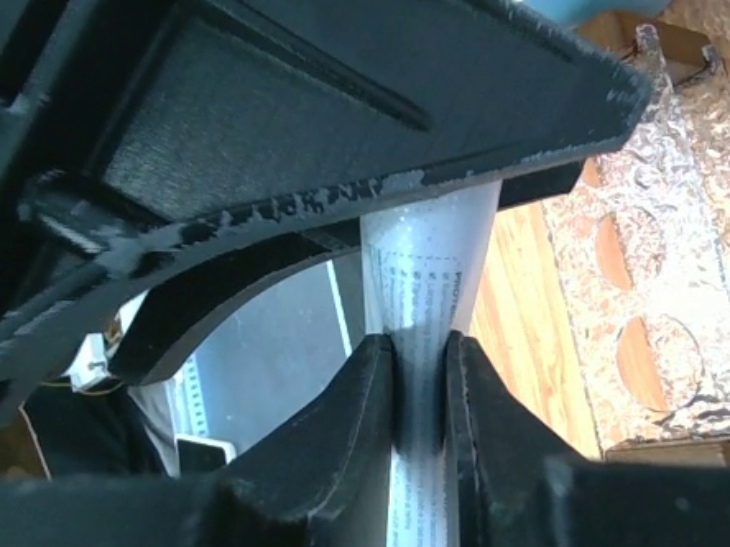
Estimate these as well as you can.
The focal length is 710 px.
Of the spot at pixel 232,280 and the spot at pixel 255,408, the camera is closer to the spot at pixel 232,280.
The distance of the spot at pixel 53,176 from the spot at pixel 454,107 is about 0.062 m.
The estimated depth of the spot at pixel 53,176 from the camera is 0.109 m.
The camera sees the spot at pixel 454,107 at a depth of 0.112 m.
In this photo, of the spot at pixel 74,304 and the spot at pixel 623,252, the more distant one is the spot at pixel 623,252.
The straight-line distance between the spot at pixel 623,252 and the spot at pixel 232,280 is 0.184 m.
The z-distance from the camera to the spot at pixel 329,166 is 0.113 m.
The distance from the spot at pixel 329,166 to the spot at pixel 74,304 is 0.043 m.
